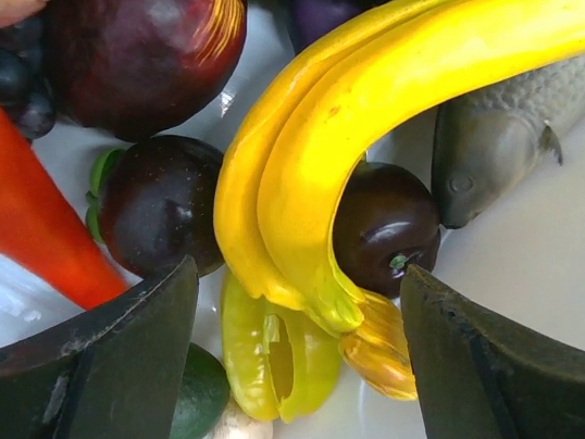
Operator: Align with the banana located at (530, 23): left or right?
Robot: right
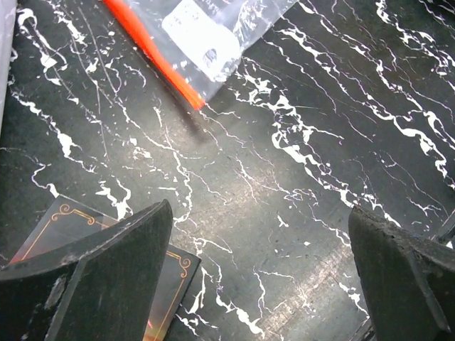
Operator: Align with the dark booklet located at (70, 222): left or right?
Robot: left
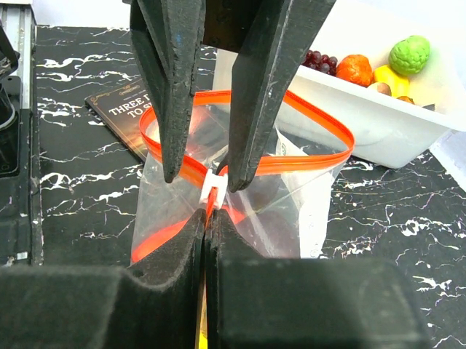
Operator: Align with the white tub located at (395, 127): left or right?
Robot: right
